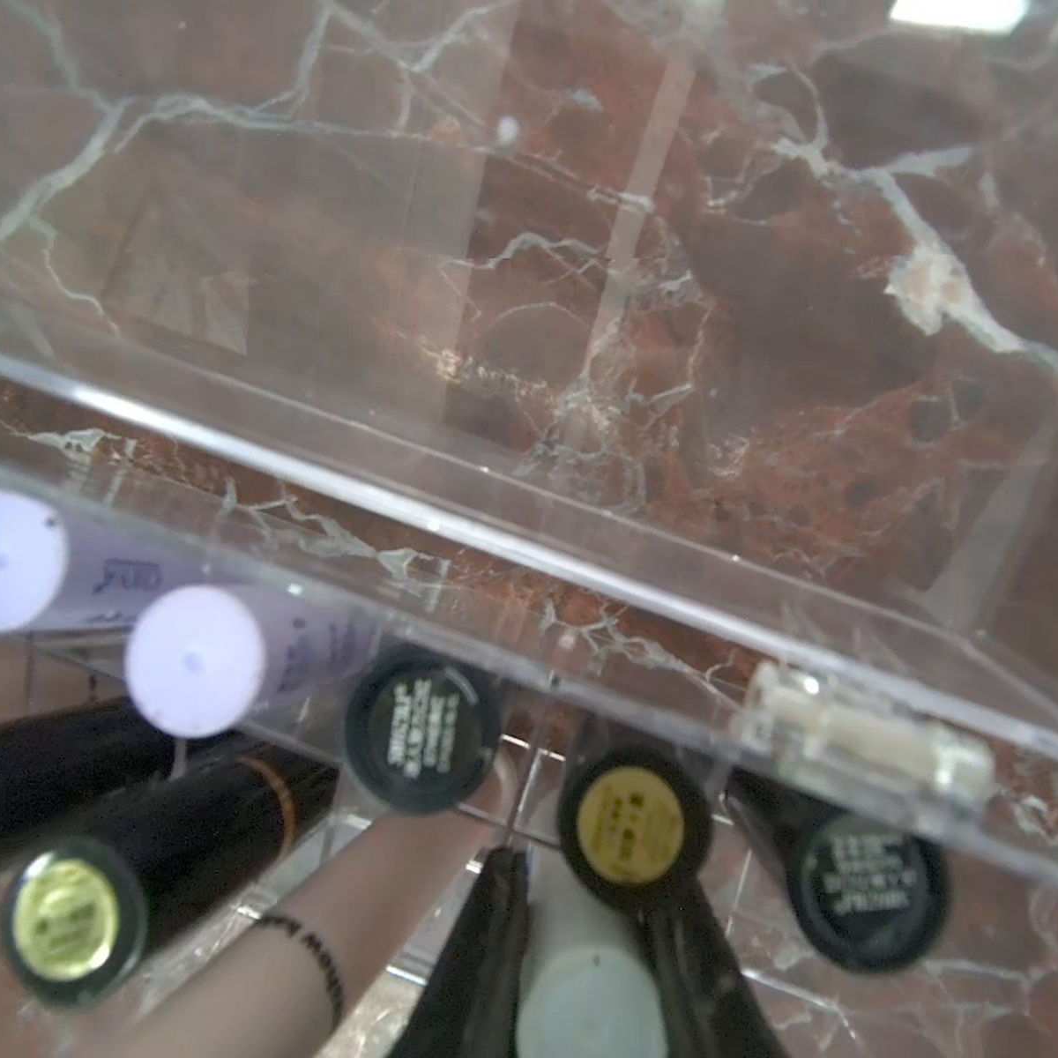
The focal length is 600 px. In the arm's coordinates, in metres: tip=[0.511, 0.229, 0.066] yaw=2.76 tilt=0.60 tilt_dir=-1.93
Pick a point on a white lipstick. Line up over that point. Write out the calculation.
White lipstick: pixel (588, 998)
Spot straight below the gripper: (585, 872)
Gap right in the picture ~ 0.001 m
Gap up in the picture ~ -0.003 m
Picture right, in the arm's axes = (cos(yaw), sin(yaw)) = (cos(2.76), sin(2.76)) = (-0.928, 0.372)
Picture up, in the arm's axes = (-sin(yaw), cos(yaw)) = (-0.372, -0.928)
Move = gap right * picture right + gap up * picture up = 0.001 * (-0.928, 0.372) + (-0.003) * (-0.372, -0.928) = (0.000, 0.003) m
Goal = tip + move = (0.511, 0.229) + (0.000, 0.003) = (0.511, 0.232) m
Distance to move = sqrt(0.000**2 + 0.003**2) = 0.003 m
Lined up already (within 0.02 m)? 0.003 < 0.02, so yes
